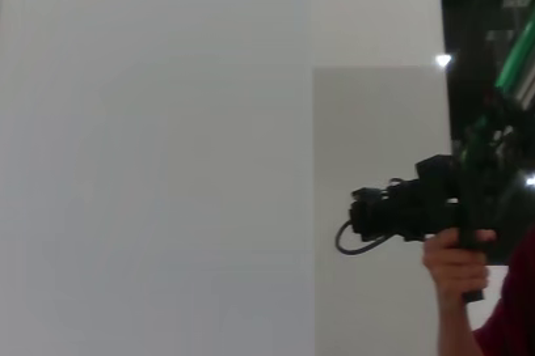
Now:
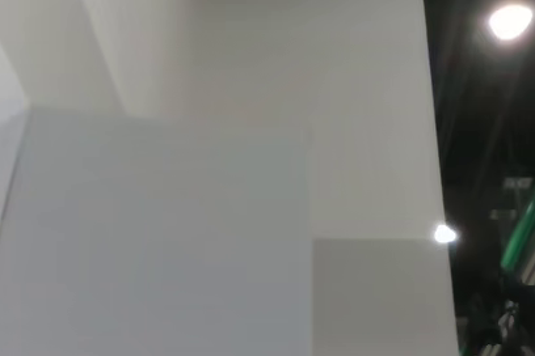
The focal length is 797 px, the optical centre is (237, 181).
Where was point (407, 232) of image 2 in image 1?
[405, 59]
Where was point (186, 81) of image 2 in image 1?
out of view
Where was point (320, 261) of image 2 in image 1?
[317, 90]
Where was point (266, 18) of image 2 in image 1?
out of view
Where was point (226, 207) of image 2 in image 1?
[223, 40]
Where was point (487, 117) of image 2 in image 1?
out of view
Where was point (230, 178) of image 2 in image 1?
[226, 9]
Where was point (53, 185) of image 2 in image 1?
[41, 20]
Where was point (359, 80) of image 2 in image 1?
out of view
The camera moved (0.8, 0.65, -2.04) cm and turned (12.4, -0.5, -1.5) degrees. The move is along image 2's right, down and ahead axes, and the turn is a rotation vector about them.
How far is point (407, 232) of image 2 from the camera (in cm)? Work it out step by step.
Same point in image 1: (405, 59)
Lens distortion: small
With the camera's turn undone = (405, 59) rotated by (-12.4, 0.5, 1.5) degrees = (412, 237)
Disparity in x = 412 − 407 = 5 px, too small to triangulate
Depth by eye ≈ 210.3 cm
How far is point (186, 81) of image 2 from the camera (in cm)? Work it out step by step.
Same point in image 1: out of view, so can't triangulate
Depth by eye ≈ 239.8 cm
